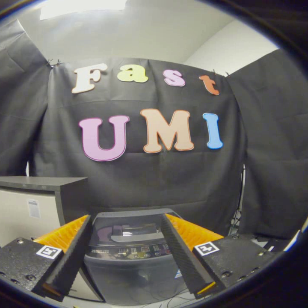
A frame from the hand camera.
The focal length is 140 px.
the pale cabinet seen at 22,214 vs the booth wall seen at 142,180, which is further away
The booth wall.
Work out how far the pale cabinet seen at 22,214 is from point 155,192. (Unit: m)
Approx. 0.687 m.
Depth of point 57,113 from the viewer? (Unit: m)
Approx. 0.714 m.
